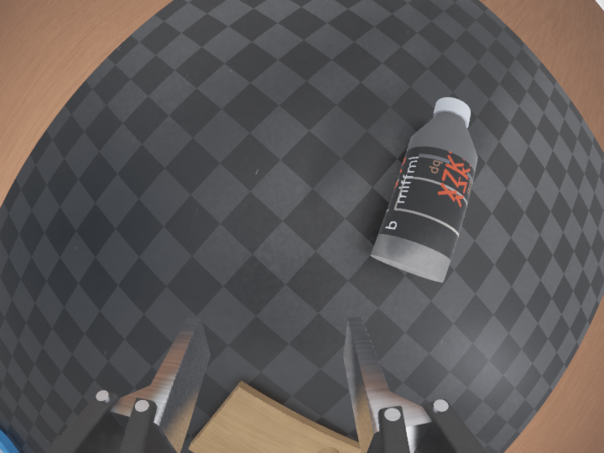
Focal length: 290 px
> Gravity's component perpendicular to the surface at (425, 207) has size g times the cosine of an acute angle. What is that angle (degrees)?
26
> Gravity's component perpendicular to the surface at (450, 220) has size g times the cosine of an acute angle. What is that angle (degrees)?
14
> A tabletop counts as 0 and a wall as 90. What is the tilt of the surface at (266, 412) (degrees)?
0
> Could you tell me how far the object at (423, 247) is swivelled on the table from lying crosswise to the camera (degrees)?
68
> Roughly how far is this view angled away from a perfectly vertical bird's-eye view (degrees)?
5
